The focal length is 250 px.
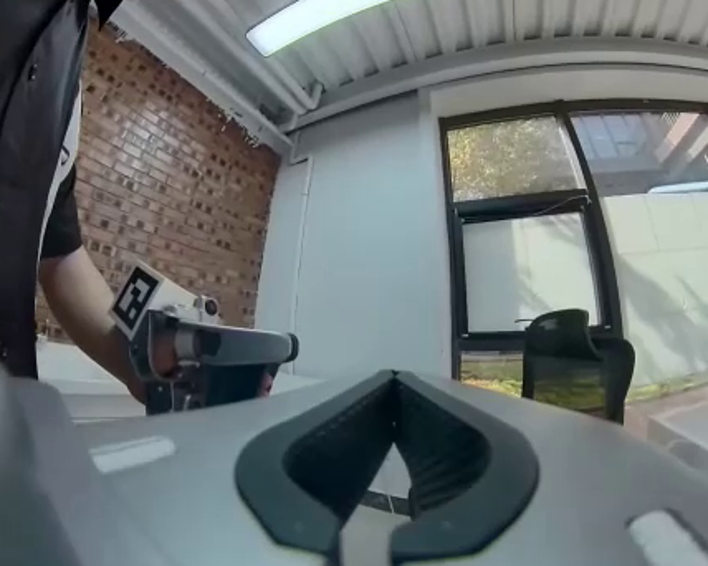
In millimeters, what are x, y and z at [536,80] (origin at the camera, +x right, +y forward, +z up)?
(1150, 1036, 1315)

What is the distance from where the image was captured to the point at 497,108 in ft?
4.496

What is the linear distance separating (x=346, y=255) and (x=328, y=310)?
1.141 ft

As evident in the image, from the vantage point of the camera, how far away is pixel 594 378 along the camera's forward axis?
0.512m

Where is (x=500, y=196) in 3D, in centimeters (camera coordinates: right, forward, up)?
(91.5, 134.3, 54.0)

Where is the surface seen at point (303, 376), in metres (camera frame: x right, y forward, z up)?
(-0.319, 1.547, -0.577)

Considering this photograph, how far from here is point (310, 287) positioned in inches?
64.41

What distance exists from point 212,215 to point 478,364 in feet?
6.129

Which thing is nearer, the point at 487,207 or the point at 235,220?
the point at 487,207

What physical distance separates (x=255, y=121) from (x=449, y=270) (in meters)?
1.885

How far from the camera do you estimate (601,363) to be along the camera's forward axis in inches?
19.58

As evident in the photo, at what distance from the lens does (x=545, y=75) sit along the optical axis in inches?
38.44

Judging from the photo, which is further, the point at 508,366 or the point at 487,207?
the point at 487,207

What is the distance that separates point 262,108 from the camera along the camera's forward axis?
1.803 m

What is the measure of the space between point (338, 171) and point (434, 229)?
86.5 centimetres

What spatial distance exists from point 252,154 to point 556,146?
223.6 centimetres

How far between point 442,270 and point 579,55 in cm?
169.1

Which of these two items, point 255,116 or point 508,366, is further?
point 255,116

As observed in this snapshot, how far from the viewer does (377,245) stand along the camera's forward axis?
56.39 inches

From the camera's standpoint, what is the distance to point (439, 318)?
1.187m

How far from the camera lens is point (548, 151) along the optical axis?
1.199 m
